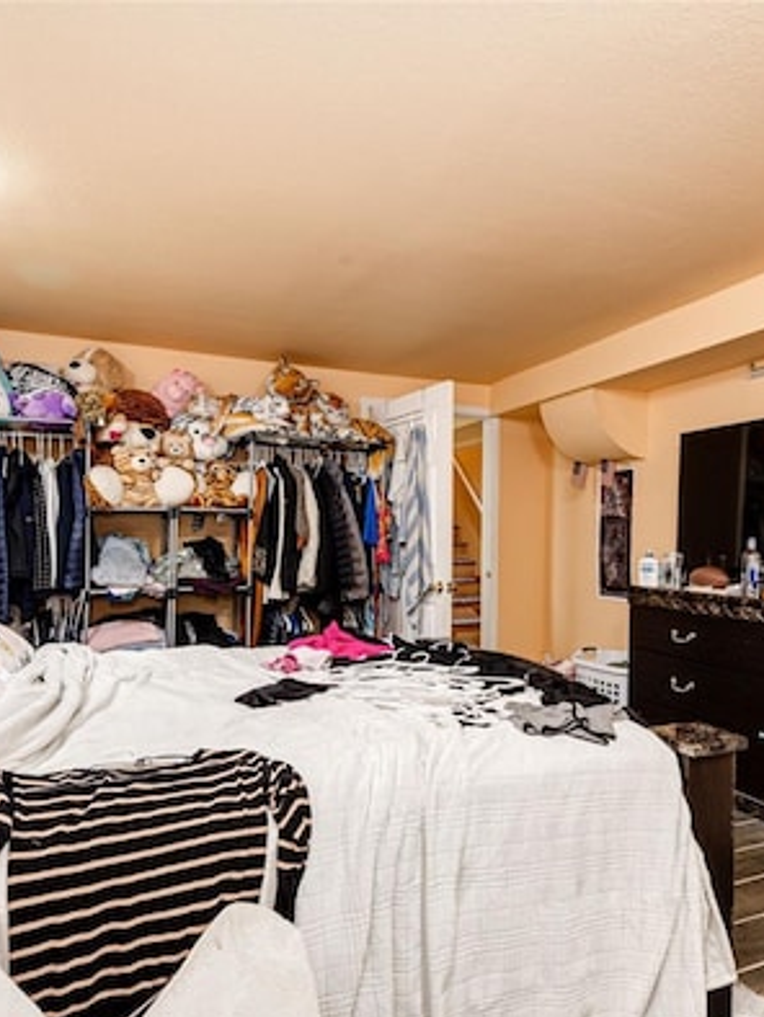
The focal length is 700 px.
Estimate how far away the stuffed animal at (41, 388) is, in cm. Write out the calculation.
Edge pixels: (11, 392), (76, 392)
True size ≈ 32.3 cm
Size in pixels = 76 - 11 = 65 px
Depth = focal length * true size / size in pixels = 700 * 32.3 / 65 = 347.8 cm
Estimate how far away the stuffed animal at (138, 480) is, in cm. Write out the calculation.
Edge pixels: (137, 448), (137, 507)
True size ≈ 31.1 cm
Size in pixels = 507 - 448 = 59 px
Depth = focal length * true size / size in pixels = 700 * 31.1 / 59 = 369.0 cm
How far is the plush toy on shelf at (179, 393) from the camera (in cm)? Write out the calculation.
Edge pixels: (161, 403), (199, 378)
True size ≈ 25.1 cm
Size in pixels = sqrt((199 - 161)^2 + (403 - 378)^2) = 45 px
Depth = focal length * true size / size in pixels = 700 * 25.1 / 45 = 390.4 cm
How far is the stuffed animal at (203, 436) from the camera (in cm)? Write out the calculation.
Edge pixels: (169, 440), (229, 440)
True size ≈ 32.6 cm
Size in pixels = 229 - 169 = 60 px
Depth = focal length * true size / size in pixels = 700 * 32.6 / 60 = 380.3 cm
